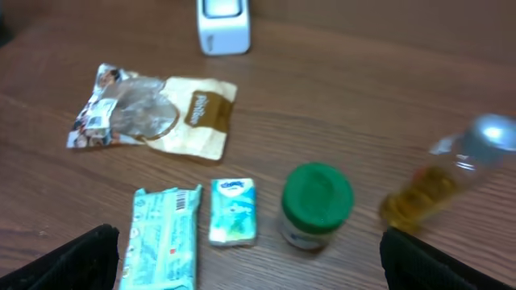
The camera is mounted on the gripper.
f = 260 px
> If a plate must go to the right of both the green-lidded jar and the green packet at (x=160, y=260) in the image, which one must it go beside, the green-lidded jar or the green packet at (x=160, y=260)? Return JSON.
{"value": "the green-lidded jar"}
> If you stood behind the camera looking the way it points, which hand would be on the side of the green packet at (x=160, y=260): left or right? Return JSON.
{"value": "left"}
